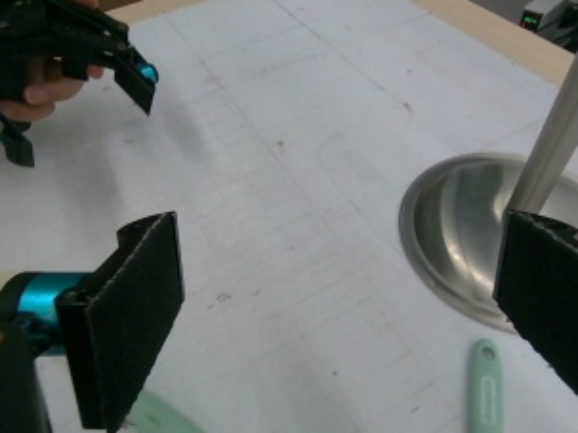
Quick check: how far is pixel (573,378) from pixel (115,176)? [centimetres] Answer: About 33.8 centimetres.
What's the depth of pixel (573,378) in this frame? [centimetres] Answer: Around 7.7 centimetres.
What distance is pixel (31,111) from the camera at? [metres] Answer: It's about 0.315 metres away.
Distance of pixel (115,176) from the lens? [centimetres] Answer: I'd say 34.4 centimetres.
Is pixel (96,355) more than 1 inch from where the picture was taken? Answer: yes
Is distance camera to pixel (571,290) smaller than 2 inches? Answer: no
